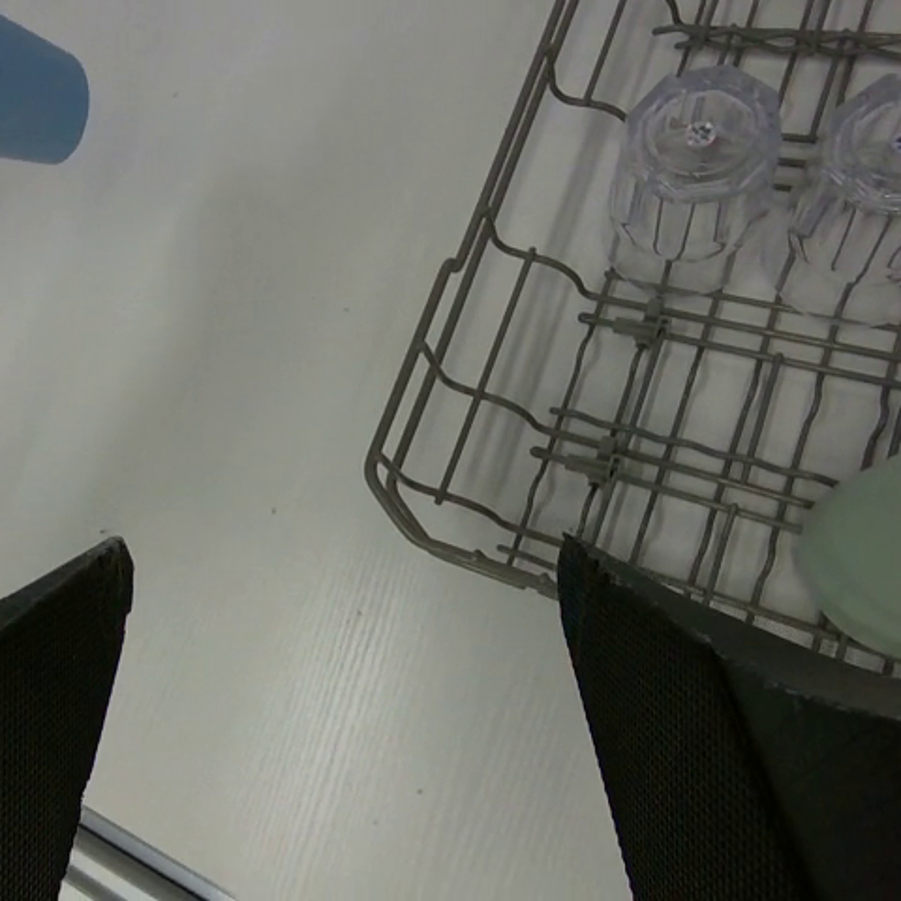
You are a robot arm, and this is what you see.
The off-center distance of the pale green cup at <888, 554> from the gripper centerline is 0.195 meters to the right.
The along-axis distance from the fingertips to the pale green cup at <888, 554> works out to 0.058 meters.
